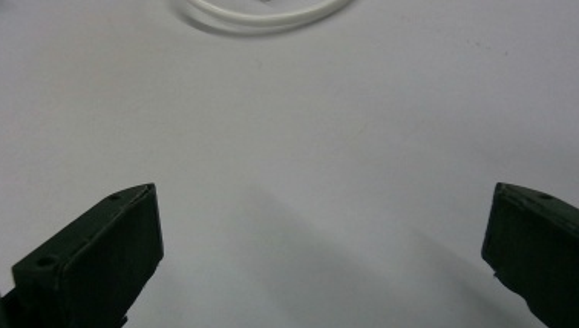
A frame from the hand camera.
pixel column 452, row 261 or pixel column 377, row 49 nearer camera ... pixel column 452, row 261
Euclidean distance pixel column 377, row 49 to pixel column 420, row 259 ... 12.1 cm
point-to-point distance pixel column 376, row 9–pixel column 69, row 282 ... 21.4 cm
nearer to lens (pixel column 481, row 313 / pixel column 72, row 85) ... pixel column 481, row 313
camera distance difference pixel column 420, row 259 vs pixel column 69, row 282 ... 6.0 cm
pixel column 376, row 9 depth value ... 21.0 cm
